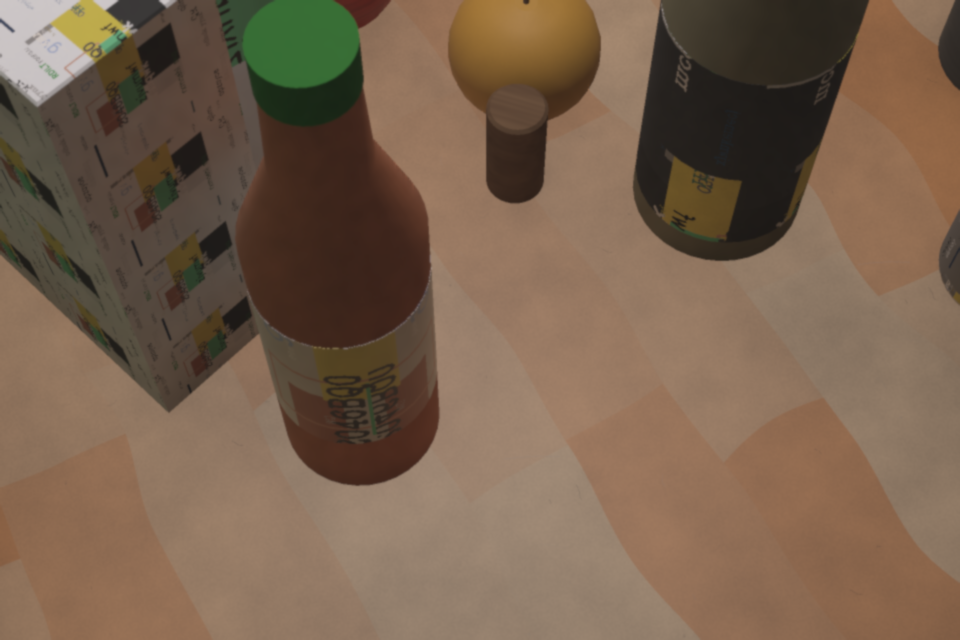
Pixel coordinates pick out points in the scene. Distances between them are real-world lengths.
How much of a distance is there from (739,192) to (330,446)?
0.595 feet

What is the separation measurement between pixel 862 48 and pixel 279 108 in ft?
1.20

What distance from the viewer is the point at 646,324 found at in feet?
2.04

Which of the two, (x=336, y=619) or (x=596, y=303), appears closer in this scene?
(x=336, y=619)

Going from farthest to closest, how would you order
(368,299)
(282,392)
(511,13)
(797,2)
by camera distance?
1. (511,13)
2. (282,392)
3. (797,2)
4. (368,299)

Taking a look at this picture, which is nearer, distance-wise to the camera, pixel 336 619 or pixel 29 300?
pixel 336 619

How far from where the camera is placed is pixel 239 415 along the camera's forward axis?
60.2 centimetres

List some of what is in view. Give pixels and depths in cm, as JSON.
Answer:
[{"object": "bottle", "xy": [335, 255], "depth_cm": 45.1}]

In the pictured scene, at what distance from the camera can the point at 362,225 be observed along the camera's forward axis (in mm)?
448

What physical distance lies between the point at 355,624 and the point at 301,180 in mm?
201

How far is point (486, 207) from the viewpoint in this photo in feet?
2.12

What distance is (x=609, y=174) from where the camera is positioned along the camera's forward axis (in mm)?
654

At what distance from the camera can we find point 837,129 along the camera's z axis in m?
0.66

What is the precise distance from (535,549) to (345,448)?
82mm

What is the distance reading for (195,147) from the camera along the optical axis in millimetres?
496

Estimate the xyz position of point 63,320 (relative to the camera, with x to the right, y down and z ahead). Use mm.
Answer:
(-167, 0, 621)

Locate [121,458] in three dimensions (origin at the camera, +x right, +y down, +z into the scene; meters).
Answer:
(-0.137, 0.053, 0.593)

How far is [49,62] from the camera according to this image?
42.9 centimetres
